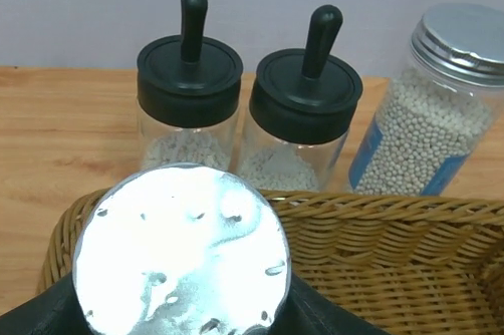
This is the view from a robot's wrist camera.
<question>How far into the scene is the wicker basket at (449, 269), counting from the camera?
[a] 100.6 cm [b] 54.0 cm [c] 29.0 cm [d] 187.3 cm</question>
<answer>[c] 29.0 cm</answer>
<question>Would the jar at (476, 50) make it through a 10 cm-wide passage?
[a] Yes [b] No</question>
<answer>[a] Yes</answer>
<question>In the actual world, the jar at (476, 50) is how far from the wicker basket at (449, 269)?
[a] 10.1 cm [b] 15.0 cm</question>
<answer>[b] 15.0 cm</answer>
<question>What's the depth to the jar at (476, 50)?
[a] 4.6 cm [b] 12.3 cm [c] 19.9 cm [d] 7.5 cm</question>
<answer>[c] 19.9 cm</answer>
